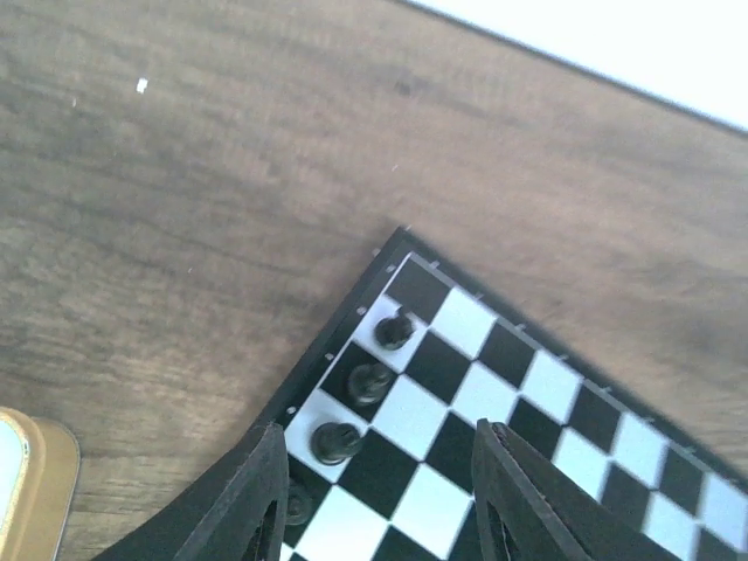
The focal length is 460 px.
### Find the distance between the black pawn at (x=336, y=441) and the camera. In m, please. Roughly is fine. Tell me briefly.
The black pawn at (x=336, y=441) sits 0.21 m from the camera.

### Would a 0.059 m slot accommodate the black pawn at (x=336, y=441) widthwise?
Yes

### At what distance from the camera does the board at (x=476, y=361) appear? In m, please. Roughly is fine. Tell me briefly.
Along the camera's viewing axis, the board at (x=476, y=361) is 0.26 m out.

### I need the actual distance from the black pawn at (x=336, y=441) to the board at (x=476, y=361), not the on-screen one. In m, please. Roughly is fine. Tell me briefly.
The black pawn at (x=336, y=441) and the board at (x=476, y=361) sit about 0.09 m from each other.

